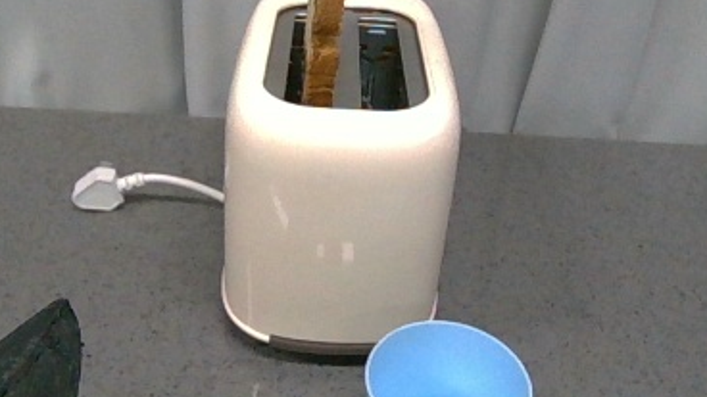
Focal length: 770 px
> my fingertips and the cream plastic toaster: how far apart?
About 29.2 cm.
